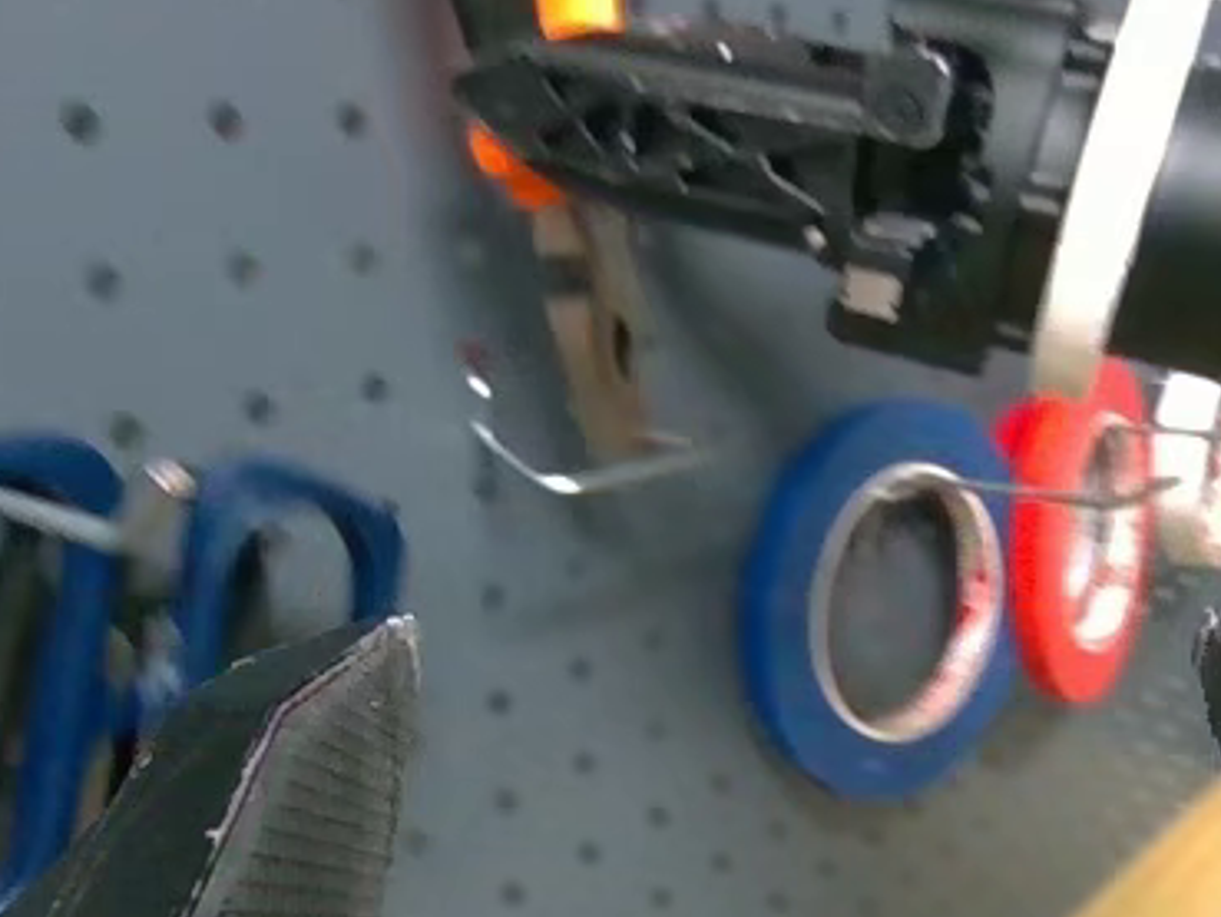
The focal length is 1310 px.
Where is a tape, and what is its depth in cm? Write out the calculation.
Position in the image: (895, 451)
Endpoints: (875, 405), (875, 796)
Apparent size = 796 - 405 = 391 px
Physical size: about 11.8 cm
Distance = focal length * physical size / apparent size = 1310 * 11.8 / 391 = 39.5 cm
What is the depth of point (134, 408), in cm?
22.1
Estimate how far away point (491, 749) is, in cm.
29.8
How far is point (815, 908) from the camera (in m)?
0.41
